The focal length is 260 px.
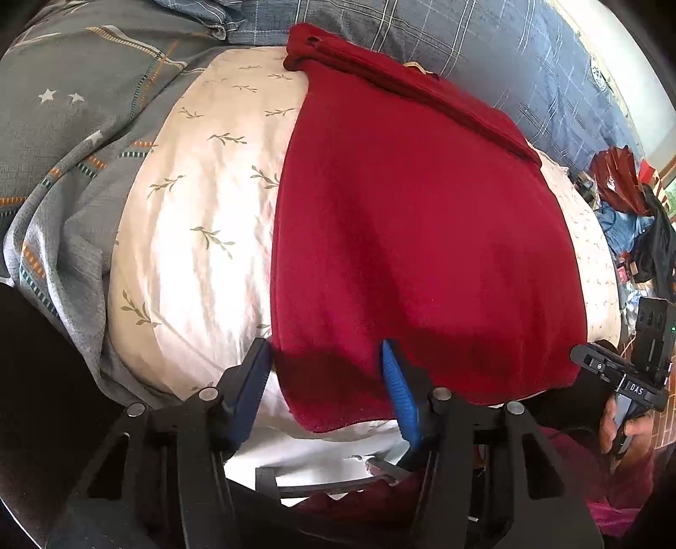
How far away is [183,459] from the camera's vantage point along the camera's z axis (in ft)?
0.149

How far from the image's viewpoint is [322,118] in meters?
0.155

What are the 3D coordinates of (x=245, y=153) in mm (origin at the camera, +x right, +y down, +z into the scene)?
(-49, -75, 141)

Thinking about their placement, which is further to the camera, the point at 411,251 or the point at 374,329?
the point at 411,251

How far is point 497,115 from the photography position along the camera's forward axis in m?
0.294

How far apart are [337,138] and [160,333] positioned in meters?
0.151

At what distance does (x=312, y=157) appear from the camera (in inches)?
5.45

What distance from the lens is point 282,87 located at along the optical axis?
0.184 metres

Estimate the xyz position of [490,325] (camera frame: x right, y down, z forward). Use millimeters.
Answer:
(101, 30, 135)

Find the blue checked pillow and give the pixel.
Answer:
(444, 38)

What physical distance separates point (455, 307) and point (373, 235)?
0.062m

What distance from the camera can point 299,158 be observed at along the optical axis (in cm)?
13.6

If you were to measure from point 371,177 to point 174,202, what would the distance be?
0.379ft

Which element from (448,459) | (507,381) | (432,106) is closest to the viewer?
(448,459)

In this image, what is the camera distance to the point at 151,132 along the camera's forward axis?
0.138 metres

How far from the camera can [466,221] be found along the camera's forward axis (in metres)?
0.160

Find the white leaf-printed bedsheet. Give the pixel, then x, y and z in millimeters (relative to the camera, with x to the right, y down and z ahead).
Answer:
[198, 202], at (-69, -39, 124)

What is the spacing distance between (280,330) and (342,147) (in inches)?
4.54

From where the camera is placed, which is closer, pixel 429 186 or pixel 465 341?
pixel 465 341
